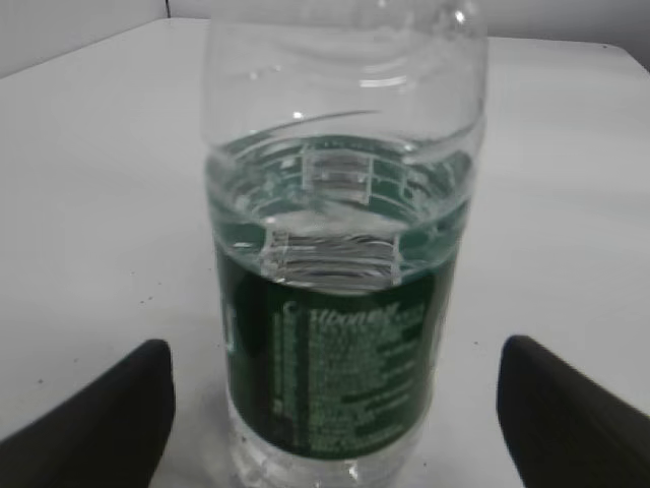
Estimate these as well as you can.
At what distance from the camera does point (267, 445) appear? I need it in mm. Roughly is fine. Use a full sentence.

Point (267, 445) is at a depth of 122 millimeters.

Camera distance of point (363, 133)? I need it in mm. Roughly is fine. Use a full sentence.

From where the picture was taken, point (363, 133) is about 343 millimeters away.

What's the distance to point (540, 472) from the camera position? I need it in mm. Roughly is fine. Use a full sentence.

Measured from the camera, point (540, 472) is 91 millimeters away.

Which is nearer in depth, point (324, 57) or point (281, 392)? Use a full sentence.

Of point (324, 57) and point (281, 392), the camera is closer to point (281, 392).

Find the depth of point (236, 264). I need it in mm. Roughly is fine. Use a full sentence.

In camera coordinates, point (236, 264) has a depth of 98 millimeters.

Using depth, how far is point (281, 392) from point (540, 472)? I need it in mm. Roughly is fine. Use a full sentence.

The Euclidean distance from point (281, 392) to point (540, 472) measures 52 millimeters.

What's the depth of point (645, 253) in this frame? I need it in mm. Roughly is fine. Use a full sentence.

Point (645, 253) appears at a camera distance of 231 millimeters.

